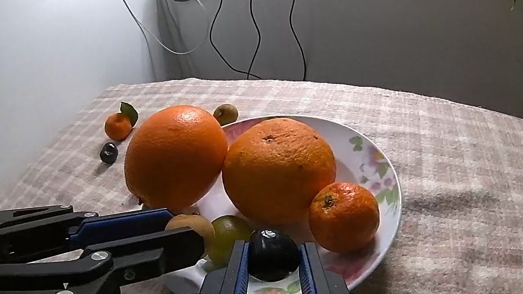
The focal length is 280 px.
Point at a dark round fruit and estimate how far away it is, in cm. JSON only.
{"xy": [273, 249], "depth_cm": 11.4}
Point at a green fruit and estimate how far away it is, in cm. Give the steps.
Position in the image: (230, 227)
Opposite edges: (208, 255), (241, 217)
Apparent size = sqrt((241 - 208)^2 + (255 - 217)^2) = 50 px
Physical size ≈ 3.0 cm
Depth = focal length * physical size / apparent size = 280 * 3.0 / 50 = 16.8 cm
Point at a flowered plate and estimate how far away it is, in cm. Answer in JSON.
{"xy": [362, 163], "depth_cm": 19.7}
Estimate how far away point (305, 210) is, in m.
0.161
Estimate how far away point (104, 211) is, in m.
0.233
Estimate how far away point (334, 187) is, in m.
0.145
